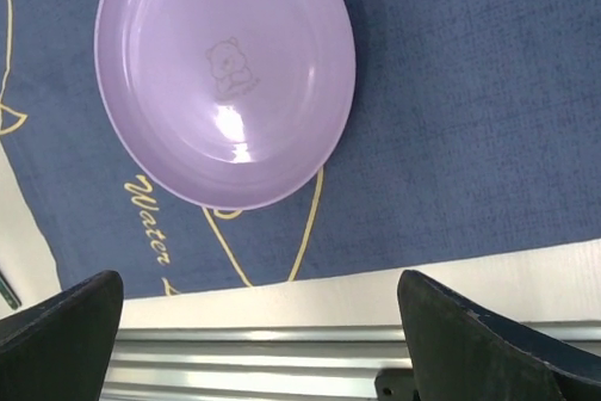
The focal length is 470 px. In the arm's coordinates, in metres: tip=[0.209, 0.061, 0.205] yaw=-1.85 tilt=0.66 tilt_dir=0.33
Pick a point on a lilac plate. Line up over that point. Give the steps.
Lilac plate: pixel (227, 54)
Going straight down, the gripper lands at: (377, 158)
Error right in the picture ≈ -0.111 m
Error up in the picture ≈ 0.064 m
Picture right, in the arm's axes = (cos(yaw), sin(yaw)) = (cos(-1.85), sin(-1.85)) = (-0.276, -0.961)
Picture up, in the arm's axes = (-sin(yaw), cos(yaw)) = (0.961, -0.276)
Move = error right · picture right + error up · picture up = -0.111 · (-0.276, -0.961) + 0.064 · (0.961, -0.276) = (0.092, 0.089) m
Goal = tip + move = (0.209, 0.061) + (0.092, 0.089) = (0.301, 0.150) m
Length of the move = √(0.092² + 0.089²) = 0.128 m
Already lined up (within 0.02 m)? 0.128 ≥ 0.02, so no
